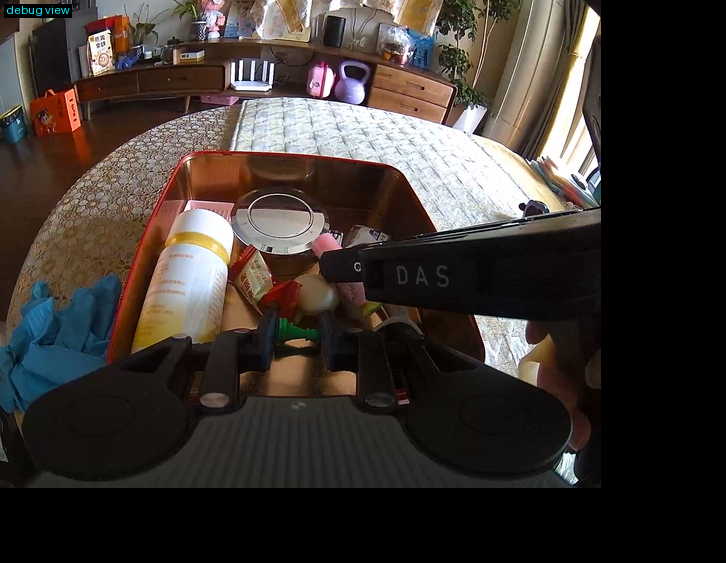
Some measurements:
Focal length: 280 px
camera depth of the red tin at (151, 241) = 14.8 centimetres
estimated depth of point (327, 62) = 137.1 centimetres
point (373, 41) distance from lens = 139.3 centimetres
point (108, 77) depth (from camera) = 124.3 centimetres
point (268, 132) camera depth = 36.6 centimetres
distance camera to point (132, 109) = 154.2 centimetres
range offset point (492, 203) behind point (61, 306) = 17.3 centimetres
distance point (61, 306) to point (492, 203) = 51.7 centimetres
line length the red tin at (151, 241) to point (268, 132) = 27.3 centimetres
